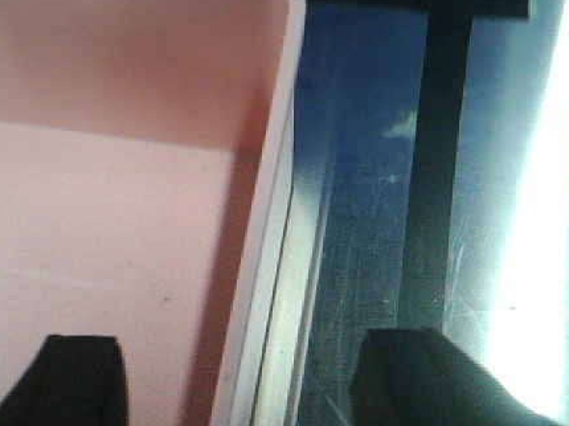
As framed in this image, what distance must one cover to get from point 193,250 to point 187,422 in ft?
0.210

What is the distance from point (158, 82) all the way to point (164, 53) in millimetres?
18

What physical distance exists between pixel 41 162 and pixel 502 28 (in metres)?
0.206

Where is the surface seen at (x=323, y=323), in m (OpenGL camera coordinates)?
(0.015, -0.042, -0.251)

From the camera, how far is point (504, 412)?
8.7cm

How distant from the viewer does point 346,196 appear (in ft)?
0.878

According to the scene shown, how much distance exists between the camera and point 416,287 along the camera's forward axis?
255 millimetres

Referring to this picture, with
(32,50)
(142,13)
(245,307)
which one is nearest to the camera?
(245,307)

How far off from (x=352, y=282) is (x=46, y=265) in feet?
0.398

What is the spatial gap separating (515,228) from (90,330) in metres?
0.168

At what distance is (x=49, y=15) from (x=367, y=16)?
146 millimetres

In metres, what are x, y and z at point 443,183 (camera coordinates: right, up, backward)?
(0.064, 0.012, -0.268)

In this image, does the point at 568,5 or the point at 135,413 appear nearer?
the point at 135,413

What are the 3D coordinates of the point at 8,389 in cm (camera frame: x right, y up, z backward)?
(-10.4, -6.7, -24.3)

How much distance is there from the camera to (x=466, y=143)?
0.898 ft

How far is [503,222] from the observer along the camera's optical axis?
262 mm

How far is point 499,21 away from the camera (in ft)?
0.955

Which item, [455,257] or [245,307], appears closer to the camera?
[245,307]

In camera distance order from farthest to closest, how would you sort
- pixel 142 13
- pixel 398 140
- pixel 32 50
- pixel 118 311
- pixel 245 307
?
pixel 398 140 → pixel 118 311 → pixel 32 50 → pixel 142 13 → pixel 245 307

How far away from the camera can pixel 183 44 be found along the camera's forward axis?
8.21 inches

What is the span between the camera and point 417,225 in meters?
0.263

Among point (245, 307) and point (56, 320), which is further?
point (56, 320)

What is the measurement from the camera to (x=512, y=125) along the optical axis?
275mm
